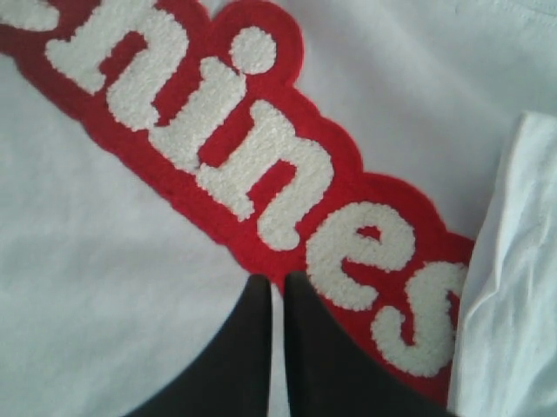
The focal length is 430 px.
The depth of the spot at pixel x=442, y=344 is 16.2 centimeters.
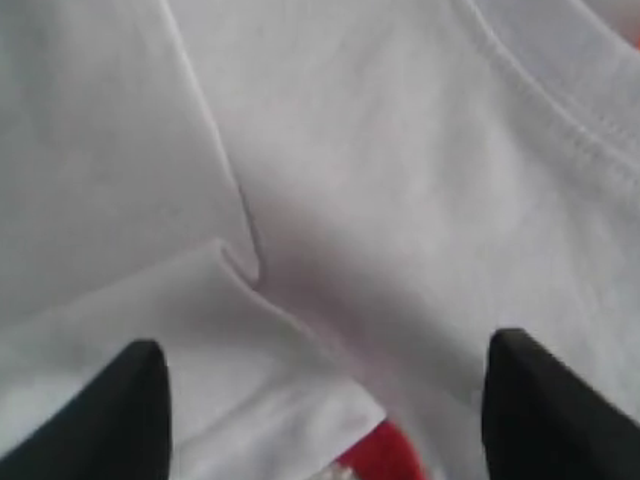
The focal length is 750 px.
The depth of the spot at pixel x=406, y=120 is 15.0 centimeters.
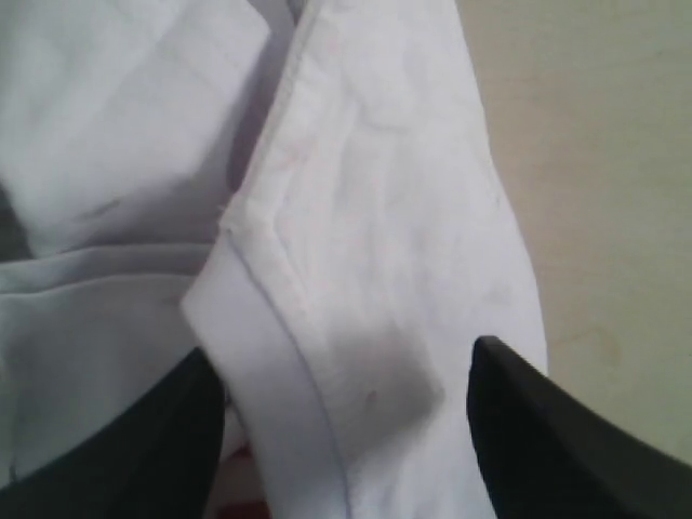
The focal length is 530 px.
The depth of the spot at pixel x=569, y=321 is 16.3 centimeters.
